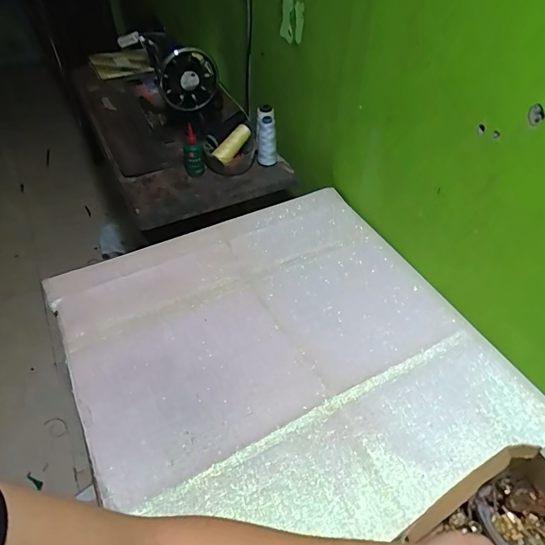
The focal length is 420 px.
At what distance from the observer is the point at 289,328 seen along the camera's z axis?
2.325ft

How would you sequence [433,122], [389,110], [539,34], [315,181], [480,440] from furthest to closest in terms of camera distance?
[315,181] → [389,110] → [433,122] → [480,440] → [539,34]

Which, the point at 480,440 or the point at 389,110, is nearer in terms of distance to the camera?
the point at 480,440

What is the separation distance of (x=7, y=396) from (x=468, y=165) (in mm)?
1687

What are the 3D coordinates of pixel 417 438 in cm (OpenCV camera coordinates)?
(19.7, 22.6, 57.2)

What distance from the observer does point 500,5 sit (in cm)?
49.8

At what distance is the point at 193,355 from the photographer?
25.99 inches

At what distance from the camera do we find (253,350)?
676 mm

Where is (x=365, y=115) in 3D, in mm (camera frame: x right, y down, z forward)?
(176, -298, 788)

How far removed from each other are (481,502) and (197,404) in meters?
0.382

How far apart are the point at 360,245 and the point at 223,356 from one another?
362mm

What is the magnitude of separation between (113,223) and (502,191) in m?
1.567

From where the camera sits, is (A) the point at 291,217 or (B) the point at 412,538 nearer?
(B) the point at 412,538

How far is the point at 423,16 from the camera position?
23.23 inches

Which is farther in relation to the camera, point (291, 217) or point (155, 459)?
point (291, 217)

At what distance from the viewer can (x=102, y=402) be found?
1.982ft

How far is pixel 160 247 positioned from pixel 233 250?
0.142 meters

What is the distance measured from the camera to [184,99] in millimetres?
1006

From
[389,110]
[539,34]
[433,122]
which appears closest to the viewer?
[539,34]

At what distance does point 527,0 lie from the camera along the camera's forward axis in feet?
1.546

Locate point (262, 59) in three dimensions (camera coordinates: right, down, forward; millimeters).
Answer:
(-25, -551, 1078)

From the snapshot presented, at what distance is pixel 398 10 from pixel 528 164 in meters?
0.304

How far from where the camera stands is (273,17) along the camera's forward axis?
99.6cm
